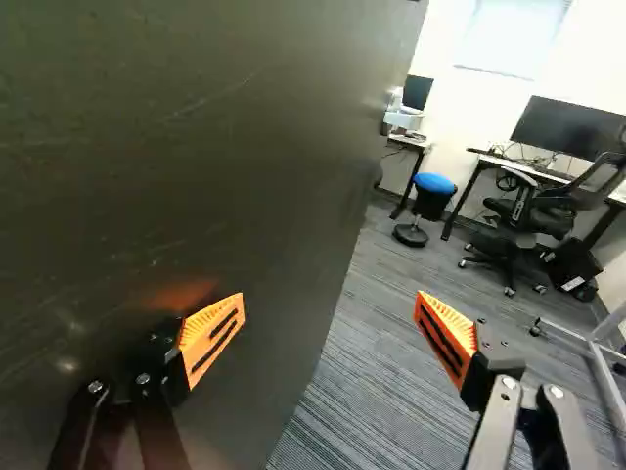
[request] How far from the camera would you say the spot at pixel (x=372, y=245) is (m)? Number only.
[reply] 1.96
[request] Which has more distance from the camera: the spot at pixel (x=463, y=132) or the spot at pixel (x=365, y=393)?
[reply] spot at pixel (x=463, y=132)
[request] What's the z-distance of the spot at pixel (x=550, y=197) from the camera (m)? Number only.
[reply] 1.41
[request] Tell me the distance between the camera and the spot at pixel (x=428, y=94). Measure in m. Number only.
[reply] 2.18
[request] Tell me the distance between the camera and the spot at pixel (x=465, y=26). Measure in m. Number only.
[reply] 2.01
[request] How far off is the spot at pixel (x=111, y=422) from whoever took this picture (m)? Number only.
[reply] 0.10
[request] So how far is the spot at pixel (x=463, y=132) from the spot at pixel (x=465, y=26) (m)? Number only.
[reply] 0.88
